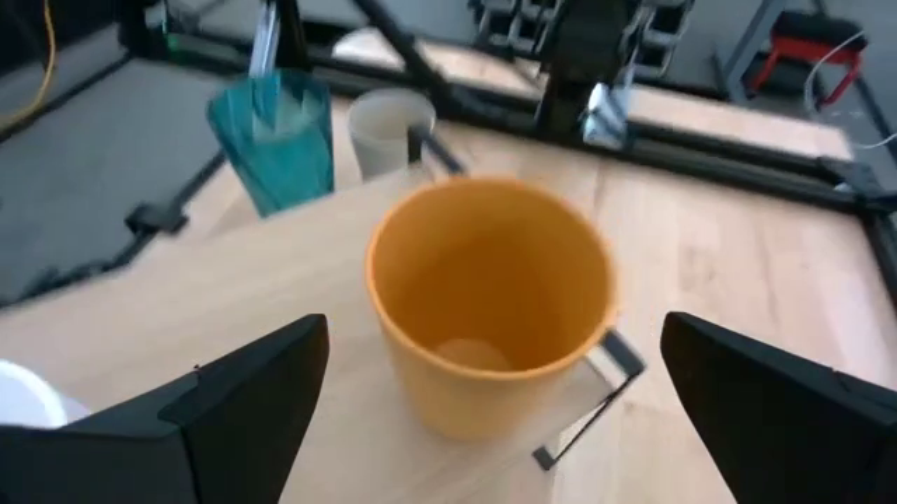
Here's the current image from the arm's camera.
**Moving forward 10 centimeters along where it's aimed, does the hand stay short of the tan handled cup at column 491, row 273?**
No.

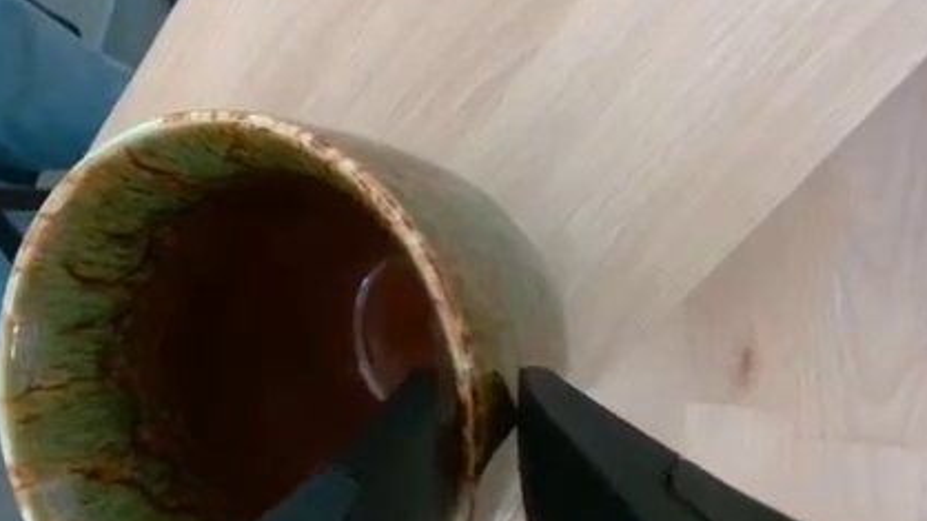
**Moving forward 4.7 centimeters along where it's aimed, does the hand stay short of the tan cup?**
No.

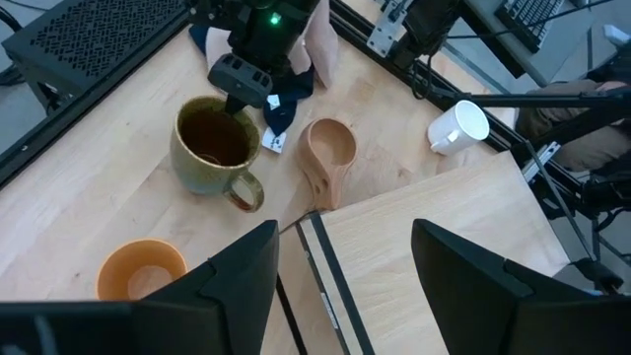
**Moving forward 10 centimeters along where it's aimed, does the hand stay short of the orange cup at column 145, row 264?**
Yes.

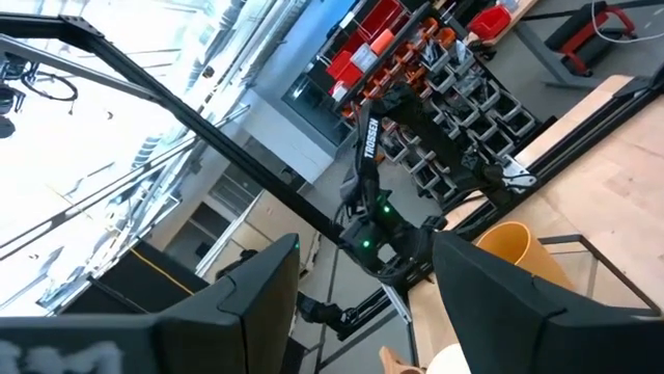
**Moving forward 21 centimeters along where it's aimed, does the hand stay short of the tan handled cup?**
Yes.

